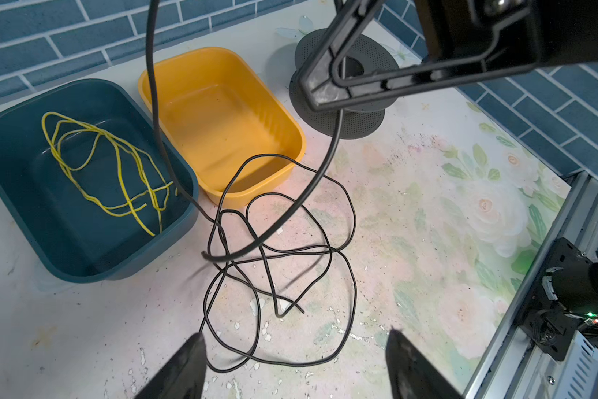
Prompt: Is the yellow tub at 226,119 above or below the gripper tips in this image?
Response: Above

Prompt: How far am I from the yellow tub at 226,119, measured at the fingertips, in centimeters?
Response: ~39.6 centimeters

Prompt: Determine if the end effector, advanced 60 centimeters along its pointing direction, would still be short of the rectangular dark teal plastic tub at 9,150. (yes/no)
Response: No

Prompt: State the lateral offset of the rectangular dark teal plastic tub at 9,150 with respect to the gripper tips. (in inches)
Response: 13.9 inches left

